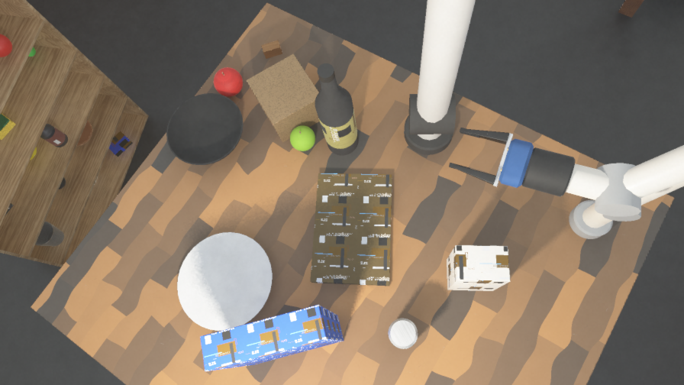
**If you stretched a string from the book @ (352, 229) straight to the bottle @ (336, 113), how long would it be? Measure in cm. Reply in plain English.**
About 26.3 cm.

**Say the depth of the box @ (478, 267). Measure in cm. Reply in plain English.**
That's 83.9 cm.

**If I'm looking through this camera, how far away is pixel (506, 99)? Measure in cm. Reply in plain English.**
About 195.4 cm from the camera.

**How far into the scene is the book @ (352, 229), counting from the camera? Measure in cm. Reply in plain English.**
That's 102.7 cm.

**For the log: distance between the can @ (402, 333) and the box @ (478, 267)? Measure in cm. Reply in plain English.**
Roughly 18.0 cm in a straight line.

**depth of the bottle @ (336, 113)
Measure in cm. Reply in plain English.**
About 91.8 cm from the camera.

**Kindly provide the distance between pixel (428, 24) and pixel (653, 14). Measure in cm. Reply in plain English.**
~186.0 cm

